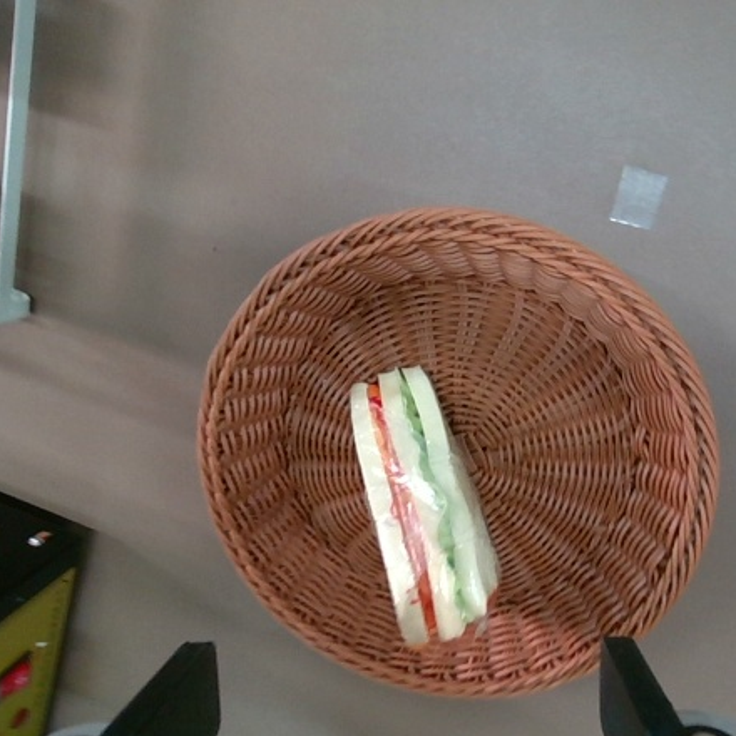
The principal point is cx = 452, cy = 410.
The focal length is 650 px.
Measured from the camera, what are the coordinates of the sandwich along x right, y down, z forward? Please use inches.
Answer: -0.3, 2.8, 12.7
